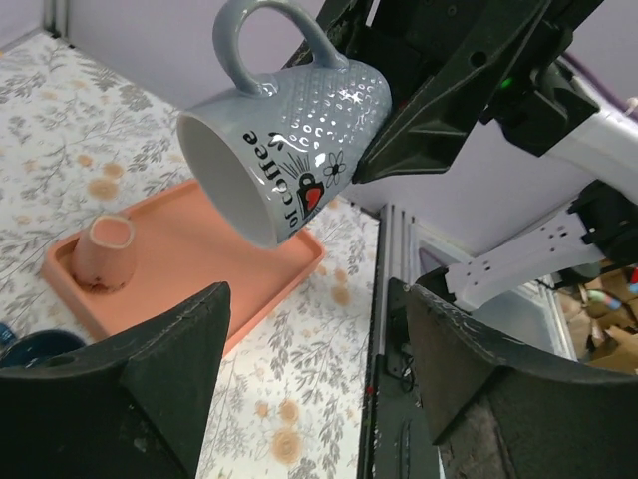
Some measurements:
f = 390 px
(1) For lining up with the salmon-pink tray at (189, 249), which lateral direction is correct for the gripper?
Solution: left
(2) In terms of distance from the camera, is the salmon-pink tray at (189, 249) closer or farther than the round dark blue cup at (30, 351)?
Solution: farther
(3) To bring the salmon-pink tray at (189, 249) over to the round dark blue cup at (30, 351), does the robot need to move it down or up in the image?
Solution: down
